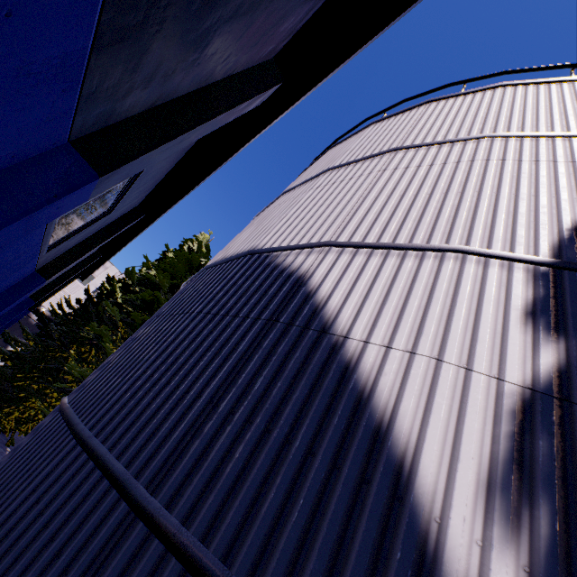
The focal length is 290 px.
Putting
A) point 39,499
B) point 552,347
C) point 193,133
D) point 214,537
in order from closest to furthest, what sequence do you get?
point 214,537
point 552,347
point 39,499
point 193,133

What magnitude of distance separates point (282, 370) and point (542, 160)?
4.42m

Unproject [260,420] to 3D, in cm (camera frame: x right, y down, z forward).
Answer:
(-22, 100, 219)

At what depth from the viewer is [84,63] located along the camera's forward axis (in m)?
2.56

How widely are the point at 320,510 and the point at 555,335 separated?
2.04m

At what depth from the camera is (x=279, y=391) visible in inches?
91.4

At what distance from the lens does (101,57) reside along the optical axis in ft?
8.64

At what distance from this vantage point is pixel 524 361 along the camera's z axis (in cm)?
200

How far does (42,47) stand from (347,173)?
4.67 metres

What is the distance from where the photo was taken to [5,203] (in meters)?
3.18

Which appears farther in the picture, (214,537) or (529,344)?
(529,344)

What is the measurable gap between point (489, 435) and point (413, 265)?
5.41ft

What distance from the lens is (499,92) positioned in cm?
613

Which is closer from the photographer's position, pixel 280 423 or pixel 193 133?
pixel 280 423

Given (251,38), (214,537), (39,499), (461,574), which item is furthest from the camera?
(251,38)

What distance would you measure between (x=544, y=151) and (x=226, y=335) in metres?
4.95

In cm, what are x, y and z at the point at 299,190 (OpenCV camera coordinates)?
(26, -223, 657)

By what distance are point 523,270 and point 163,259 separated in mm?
17433

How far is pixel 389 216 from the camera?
3.78m

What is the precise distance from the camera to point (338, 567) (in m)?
1.46

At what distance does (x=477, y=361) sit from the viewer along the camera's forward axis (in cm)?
206

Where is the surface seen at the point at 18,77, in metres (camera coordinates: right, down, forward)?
(-2.07, -1.62, 2.22)

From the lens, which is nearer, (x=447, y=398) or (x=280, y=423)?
(x=447, y=398)
